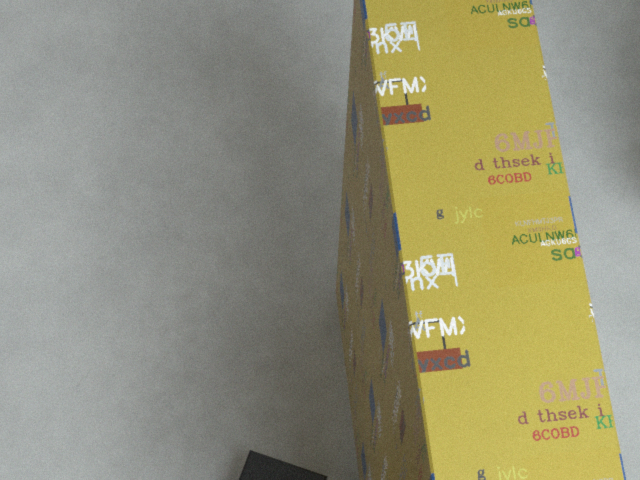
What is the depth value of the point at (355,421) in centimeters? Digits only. 71.1
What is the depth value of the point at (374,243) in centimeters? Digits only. 54.0
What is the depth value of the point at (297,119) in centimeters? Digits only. 79.9
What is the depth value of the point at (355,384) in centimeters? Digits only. 68.9
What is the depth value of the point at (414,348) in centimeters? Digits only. 45.3
